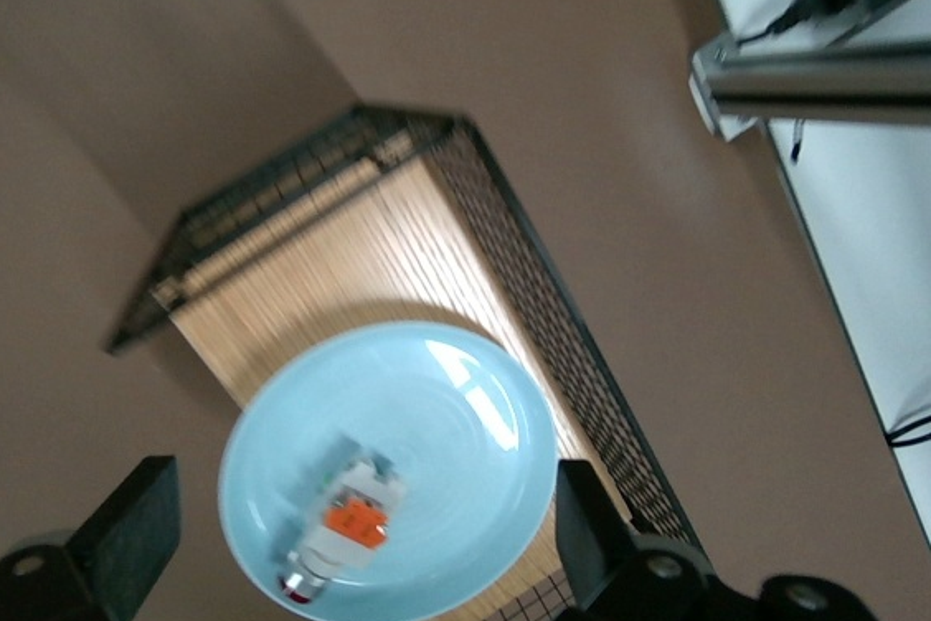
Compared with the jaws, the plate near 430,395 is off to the right.
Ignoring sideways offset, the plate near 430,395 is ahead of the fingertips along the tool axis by 7.1 inches.
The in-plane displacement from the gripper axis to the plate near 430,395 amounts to 0.9 inches to the right and 1.2 inches down.
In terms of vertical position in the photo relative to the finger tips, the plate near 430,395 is further up.
